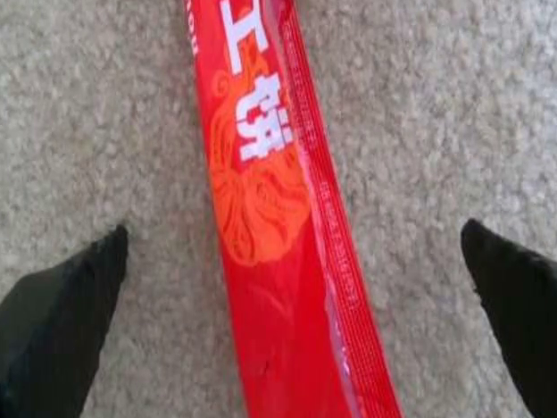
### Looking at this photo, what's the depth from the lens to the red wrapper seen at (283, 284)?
4.0 inches

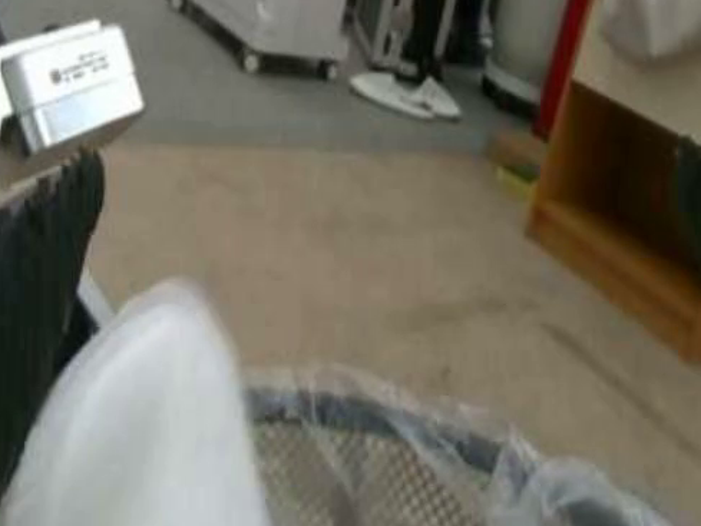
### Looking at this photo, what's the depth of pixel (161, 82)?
63.7 inches

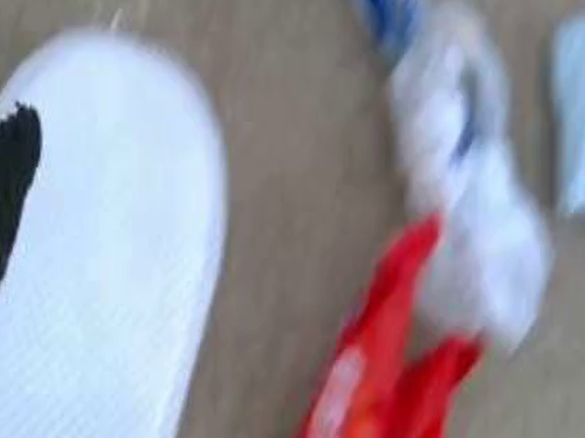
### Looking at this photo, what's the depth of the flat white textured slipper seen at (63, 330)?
12.3 inches

